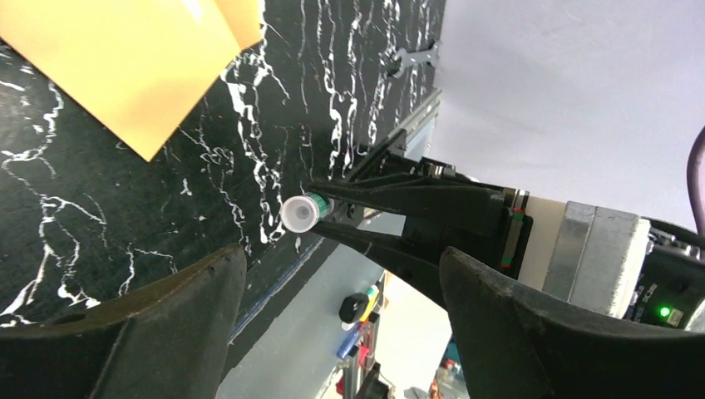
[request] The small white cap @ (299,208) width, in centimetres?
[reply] 2.0 centimetres
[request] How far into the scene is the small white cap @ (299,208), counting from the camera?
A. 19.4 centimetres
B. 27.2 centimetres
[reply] A. 19.4 centimetres
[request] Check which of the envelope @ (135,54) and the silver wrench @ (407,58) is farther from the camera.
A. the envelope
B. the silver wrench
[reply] B. the silver wrench
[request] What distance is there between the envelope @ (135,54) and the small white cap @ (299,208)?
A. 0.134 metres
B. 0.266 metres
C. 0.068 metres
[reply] A. 0.134 metres
